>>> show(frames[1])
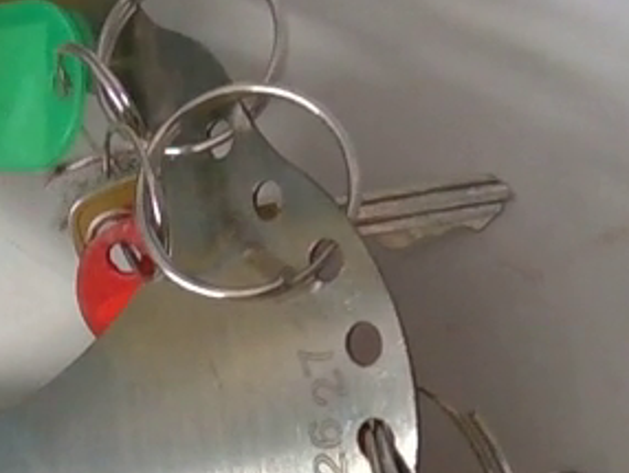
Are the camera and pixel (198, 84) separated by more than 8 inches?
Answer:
no
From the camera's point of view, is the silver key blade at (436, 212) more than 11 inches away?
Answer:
no
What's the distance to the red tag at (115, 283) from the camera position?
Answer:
5.0 inches
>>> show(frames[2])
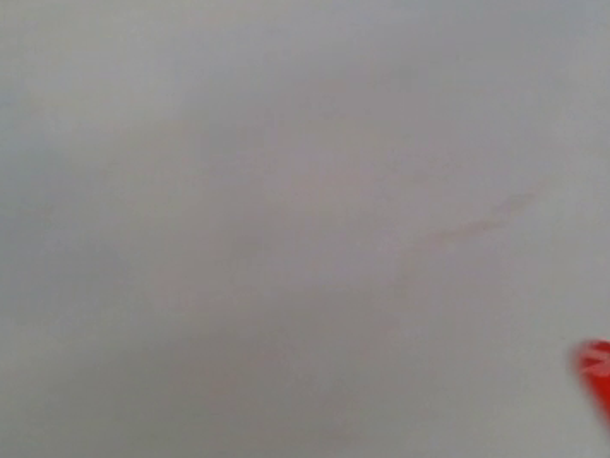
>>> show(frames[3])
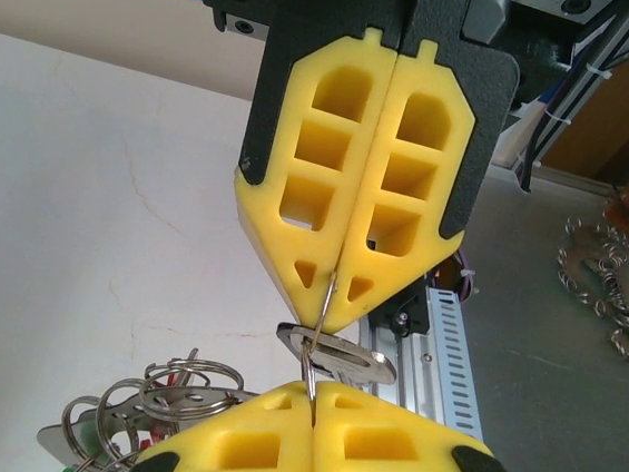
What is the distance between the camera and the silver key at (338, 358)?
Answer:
3.9 inches
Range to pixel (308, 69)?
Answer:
3.4 inches
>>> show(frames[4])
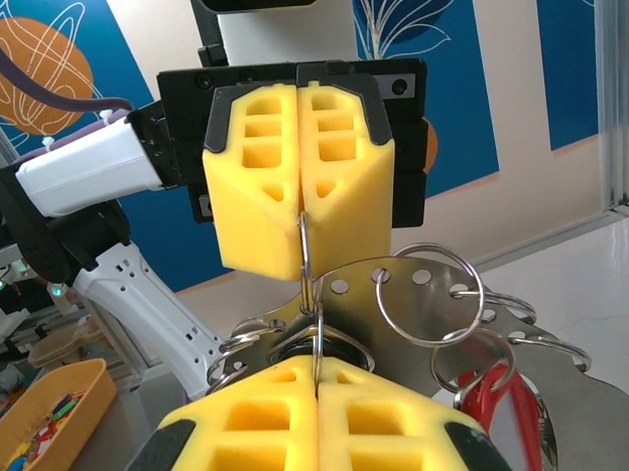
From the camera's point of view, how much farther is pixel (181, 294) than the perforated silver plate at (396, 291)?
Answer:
25.9 inches
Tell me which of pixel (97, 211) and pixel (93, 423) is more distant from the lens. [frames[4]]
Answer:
pixel (93, 423)
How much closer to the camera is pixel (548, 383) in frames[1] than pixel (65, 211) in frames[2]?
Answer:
8.8 inches
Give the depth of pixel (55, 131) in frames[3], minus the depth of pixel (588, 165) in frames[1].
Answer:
18.2 inches
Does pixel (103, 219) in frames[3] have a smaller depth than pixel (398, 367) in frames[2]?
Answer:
no
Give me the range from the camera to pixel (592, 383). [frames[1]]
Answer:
4.1 inches
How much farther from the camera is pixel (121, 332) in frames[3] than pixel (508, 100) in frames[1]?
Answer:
11.7 inches
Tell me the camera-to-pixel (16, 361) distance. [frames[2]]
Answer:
11.3 inches
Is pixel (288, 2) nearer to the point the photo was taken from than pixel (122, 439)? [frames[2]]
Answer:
no
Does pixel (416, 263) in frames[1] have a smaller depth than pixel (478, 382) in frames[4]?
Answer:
no
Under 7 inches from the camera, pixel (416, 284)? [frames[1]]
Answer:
yes
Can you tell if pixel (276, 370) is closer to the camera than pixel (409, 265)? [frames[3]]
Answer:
no
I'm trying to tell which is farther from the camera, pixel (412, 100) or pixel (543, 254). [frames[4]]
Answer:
pixel (543, 254)
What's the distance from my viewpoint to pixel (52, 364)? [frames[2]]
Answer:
11.2 inches
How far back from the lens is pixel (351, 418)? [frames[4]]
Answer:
2.8 inches
